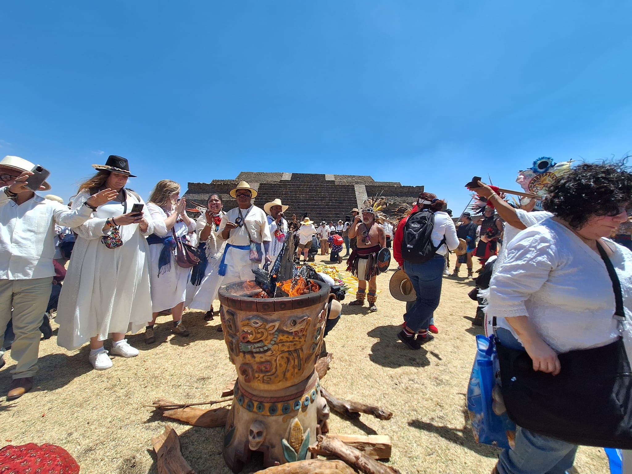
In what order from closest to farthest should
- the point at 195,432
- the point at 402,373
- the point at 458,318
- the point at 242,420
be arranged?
the point at 242,420, the point at 195,432, the point at 402,373, the point at 458,318

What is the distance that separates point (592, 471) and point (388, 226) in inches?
281

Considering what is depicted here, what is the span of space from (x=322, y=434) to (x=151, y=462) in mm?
1014

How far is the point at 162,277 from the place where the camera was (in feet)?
10.5

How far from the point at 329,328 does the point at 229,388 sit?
955 millimetres

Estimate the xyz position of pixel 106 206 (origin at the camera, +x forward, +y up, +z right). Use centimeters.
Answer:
(243, 29, -197)

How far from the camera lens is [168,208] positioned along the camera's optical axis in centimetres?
320

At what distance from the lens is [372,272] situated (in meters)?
4.30

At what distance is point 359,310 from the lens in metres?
4.40

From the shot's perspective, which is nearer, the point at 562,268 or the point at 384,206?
the point at 562,268

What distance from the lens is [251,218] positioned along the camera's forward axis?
11.0 feet

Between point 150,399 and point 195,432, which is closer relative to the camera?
point 195,432

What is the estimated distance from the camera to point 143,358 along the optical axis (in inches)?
107

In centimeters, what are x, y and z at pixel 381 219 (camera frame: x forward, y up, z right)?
(495, 34, 125)

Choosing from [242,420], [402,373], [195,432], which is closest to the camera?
[242,420]

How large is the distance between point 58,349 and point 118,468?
2207mm

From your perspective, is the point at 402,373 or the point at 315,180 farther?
the point at 315,180

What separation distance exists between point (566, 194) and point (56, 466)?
2.73 metres

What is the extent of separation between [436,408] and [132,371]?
2.74 meters

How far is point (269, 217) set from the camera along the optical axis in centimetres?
410

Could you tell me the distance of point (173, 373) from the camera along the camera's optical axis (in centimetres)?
246

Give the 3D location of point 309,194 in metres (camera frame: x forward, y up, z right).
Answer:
(23.81, 3.95, -0.58)

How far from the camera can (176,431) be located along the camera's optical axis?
176 cm
